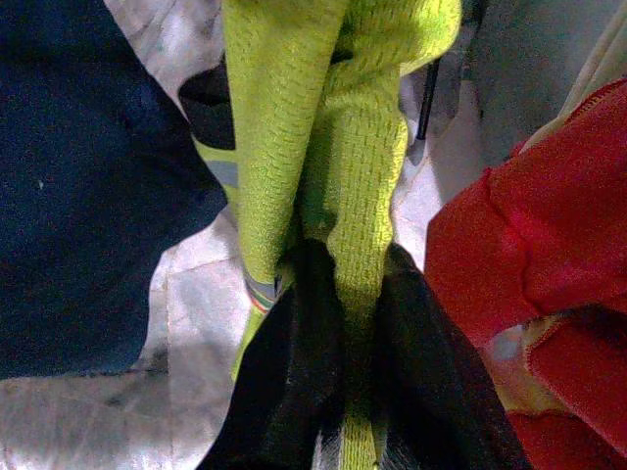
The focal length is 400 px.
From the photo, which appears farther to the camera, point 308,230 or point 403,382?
point 308,230

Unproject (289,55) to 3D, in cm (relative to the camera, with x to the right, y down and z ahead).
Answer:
(-0.4, -2.7, 6.1)

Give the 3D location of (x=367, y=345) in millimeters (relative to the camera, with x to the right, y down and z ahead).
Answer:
(10, 21, 72)

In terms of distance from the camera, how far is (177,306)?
30.14 inches

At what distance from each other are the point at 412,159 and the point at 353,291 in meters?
0.747

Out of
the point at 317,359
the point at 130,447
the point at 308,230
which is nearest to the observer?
the point at 317,359

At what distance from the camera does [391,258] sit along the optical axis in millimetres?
73

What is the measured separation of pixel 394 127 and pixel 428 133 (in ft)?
2.534

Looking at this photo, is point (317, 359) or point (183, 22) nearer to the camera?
point (317, 359)

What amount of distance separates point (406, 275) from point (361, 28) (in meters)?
0.041

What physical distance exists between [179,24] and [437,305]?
105.1 cm

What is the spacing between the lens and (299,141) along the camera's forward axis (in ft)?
0.233

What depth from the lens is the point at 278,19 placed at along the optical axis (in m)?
0.059

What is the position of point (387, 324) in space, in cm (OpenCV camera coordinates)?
(1.2, 1.6, 6.6)

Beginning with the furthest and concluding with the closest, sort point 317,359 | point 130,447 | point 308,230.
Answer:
point 130,447 → point 308,230 → point 317,359

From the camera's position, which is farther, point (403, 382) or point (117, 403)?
point (117, 403)

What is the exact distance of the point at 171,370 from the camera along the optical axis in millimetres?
737

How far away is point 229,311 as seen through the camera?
2.494 ft

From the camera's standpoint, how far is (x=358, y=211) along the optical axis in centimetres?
6.8

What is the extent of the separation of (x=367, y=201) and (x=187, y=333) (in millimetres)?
756

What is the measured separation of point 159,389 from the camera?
729 mm

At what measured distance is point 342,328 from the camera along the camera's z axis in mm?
66

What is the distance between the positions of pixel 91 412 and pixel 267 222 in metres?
0.827
